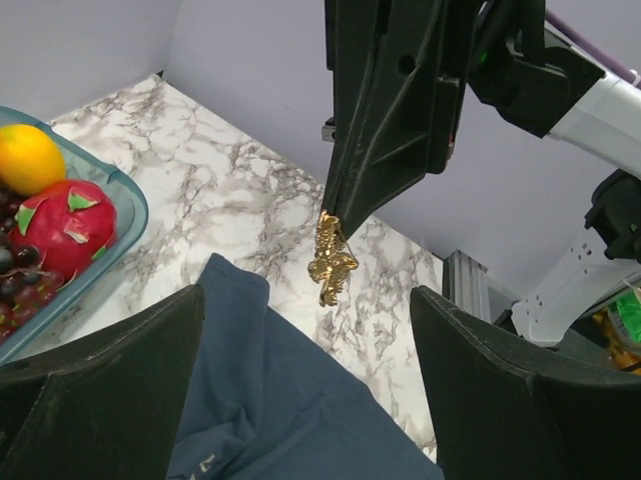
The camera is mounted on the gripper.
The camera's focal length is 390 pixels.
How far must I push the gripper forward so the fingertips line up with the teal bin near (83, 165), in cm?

28.4

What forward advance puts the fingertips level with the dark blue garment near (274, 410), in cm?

6.3

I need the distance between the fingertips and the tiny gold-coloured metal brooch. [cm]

1.9

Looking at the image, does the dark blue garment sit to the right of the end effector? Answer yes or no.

No

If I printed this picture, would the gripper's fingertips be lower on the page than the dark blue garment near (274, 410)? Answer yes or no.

No

